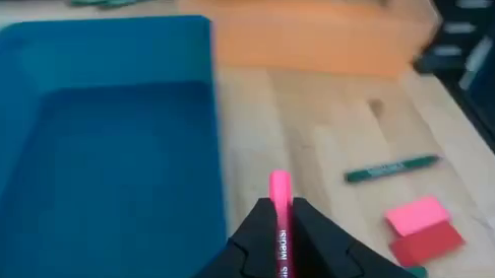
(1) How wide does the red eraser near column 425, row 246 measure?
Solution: Around 1.9 cm
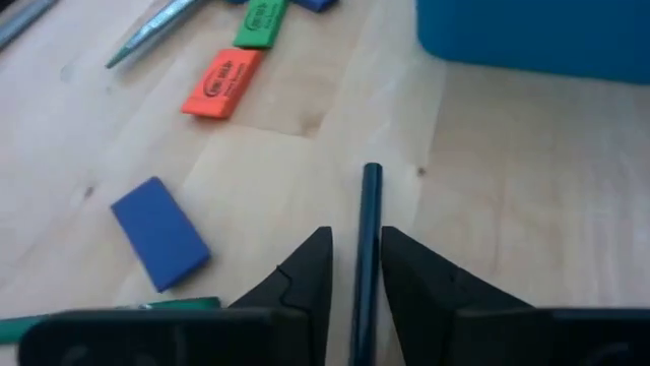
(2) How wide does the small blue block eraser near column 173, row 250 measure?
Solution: Around 2.2 cm
